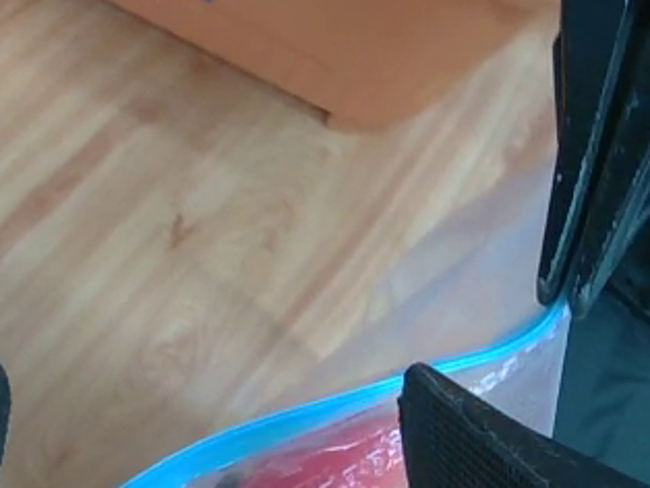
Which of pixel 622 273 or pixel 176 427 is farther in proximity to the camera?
pixel 622 273

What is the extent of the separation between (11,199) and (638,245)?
1.306 feet

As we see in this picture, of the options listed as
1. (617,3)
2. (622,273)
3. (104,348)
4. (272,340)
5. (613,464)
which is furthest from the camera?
(622,273)

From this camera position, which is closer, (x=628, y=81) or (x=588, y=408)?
(x=628, y=81)

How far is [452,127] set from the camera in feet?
1.798

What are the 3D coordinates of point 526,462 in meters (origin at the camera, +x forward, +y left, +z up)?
(0.106, -0.025, -0.028)

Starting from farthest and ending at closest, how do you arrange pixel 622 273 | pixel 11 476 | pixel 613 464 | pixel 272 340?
pixel 622 273
pixel 613 464
pixel 272 340
pixel 11 476

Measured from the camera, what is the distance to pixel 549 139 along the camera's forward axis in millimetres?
583

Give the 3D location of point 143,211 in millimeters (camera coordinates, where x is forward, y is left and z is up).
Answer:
(426, 97, 17)

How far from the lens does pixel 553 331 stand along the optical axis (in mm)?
181

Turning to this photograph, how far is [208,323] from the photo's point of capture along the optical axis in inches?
16.41

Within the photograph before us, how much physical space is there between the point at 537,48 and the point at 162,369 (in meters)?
0.377

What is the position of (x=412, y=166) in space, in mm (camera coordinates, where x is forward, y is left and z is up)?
(519, -53, 48)

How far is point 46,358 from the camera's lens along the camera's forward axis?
1.222 feet

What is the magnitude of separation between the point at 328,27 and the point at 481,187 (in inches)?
6.83

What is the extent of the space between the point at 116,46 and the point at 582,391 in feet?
1.123

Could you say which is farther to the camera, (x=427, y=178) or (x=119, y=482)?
(x=427, y=178)

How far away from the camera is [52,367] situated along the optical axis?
1.221 feet

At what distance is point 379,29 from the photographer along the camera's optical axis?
1.322 ft

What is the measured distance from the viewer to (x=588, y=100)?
0.167 metres

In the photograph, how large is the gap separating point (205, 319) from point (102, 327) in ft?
0.182

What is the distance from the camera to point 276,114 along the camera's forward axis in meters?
0.488

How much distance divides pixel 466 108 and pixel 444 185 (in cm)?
6.6
